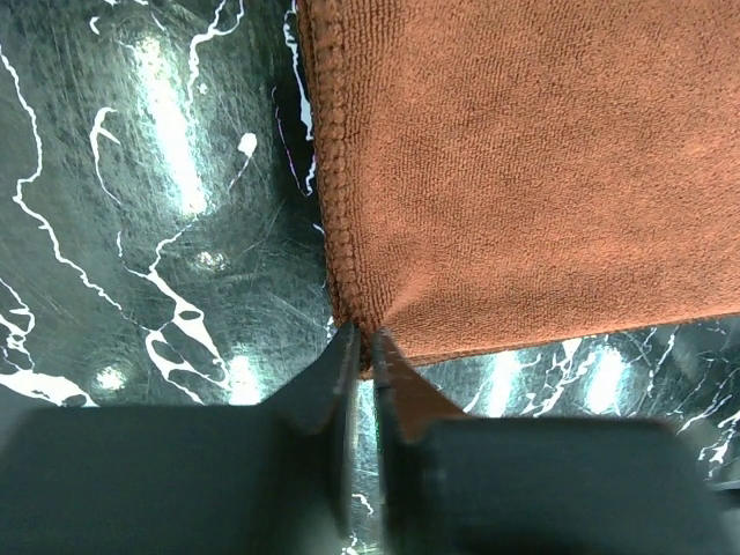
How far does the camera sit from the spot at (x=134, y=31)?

The depth is 11.1 cm.

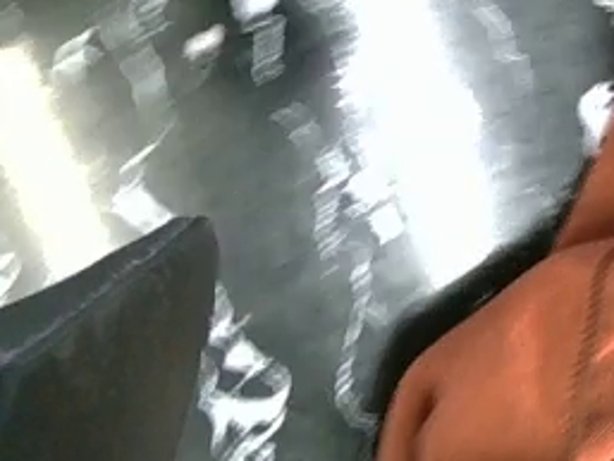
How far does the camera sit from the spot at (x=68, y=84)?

The depth is 29.7 cm.

